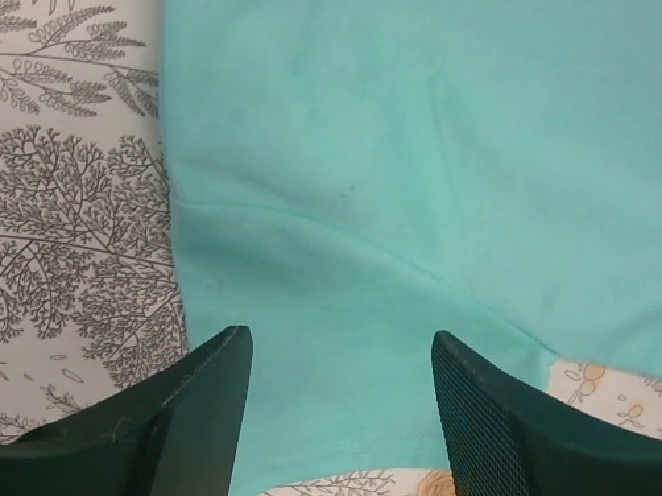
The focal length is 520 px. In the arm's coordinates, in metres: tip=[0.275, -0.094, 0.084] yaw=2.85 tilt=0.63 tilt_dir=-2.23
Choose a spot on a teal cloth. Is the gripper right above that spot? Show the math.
Teal cloth: pixel (512, 155)
Spot straight below the gripper: (297, 274)
Offset right in the image: about 0.093 m
Offset up in the image: about 0.048 m
Image right, in the arm's axes = (cos(yaw), sin(yaw)) = (cos(2.85), sin(2.85)) = (-0.958, 0.287)
Image up, in the arm's axes = (-sin(yaw), cos(yaw)) = (-0.287, -0.958)
Move = offset right * image right + offset up * image up = 0.093 * (-0.958, 0.287) + 0.048 * (-0.287, -0.958) = (-0.103, -0.019) m
Goal = tip + move = (0.275, -0.094) + (-0.103, -0.019) = (0.172, -0.113) m
Distance to move = sqrt((-0.103)^2 + (-0.019)^2) = 0.105 m
Lined up (within 0.02 m)? 0.105 >= 0.02, so no
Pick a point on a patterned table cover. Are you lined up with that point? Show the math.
Patterned table cover: pixel (54, 297)
Spot straight below the gripper: (297, 274)
Offset right in the image: about -0.093 m
Offset up in the image: about -0.003 m
Image right, in the arm's axes = (cos(yaw), sin(yaw)) = (cos(2.85), sin(2.85)) = (-0.958, 0.287)
Image up, in the arm's axes = (-sin(yaw), cos(yaw)) = (-0.287, -0.958)
Move = offset right * image right + offset up * image up = -0.093 * (-0.958, 0.287) + (-0.003) * (-0.287, -0.958) = (0.090, -0.024) m
Goal = tip + move = (0.275, -0.094) + (0.090, -0.024) = (0.365, -0.118) m
Distance to move = sqrt(0.090^2 + (-0.024)^2) = 0.093 m
Lined up (within 0.02 m)? 0.093 >= 0.02, so no
